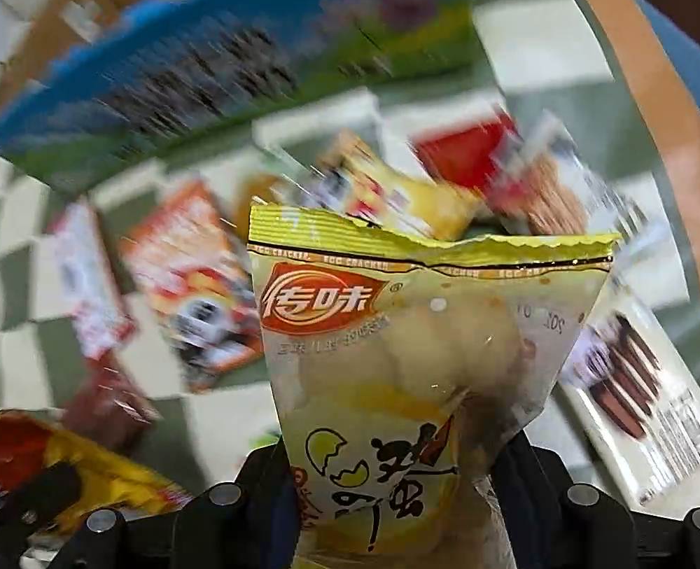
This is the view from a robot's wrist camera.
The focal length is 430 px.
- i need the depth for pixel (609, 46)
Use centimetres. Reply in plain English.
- Maybe 19.0cm.
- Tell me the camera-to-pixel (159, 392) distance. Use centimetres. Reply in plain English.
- I'd say 24.1cm.
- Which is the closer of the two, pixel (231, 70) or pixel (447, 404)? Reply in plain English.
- It looks like pixel (447, 404) is nearer.
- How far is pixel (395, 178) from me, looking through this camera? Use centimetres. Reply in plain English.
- Depth: 21.1cm.
